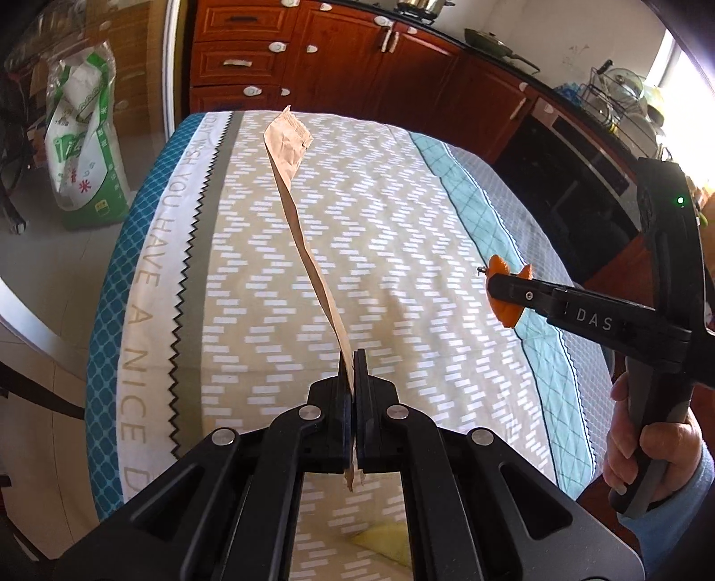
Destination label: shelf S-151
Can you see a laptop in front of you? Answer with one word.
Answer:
No
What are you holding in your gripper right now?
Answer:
I am holding a long, thin piece of brown paper.
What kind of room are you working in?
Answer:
A kitchen
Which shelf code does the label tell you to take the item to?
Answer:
S-151
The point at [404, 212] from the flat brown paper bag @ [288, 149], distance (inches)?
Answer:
approximately 7.4 inches
